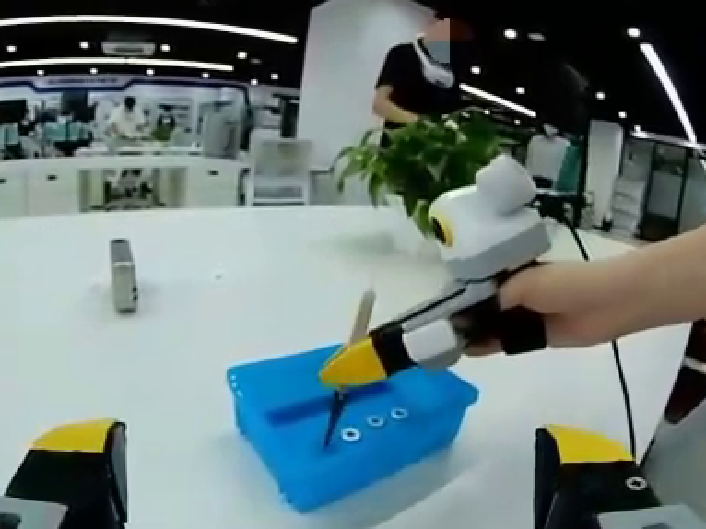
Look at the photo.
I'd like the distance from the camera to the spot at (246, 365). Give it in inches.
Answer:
11.3 inches.
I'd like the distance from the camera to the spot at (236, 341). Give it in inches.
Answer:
16.7 inches.
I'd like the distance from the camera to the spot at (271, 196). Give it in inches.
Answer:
115.7 inches.
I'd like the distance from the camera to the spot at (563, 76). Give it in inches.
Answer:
66.5 inches.
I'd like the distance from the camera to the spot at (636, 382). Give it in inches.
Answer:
15.3 inches.
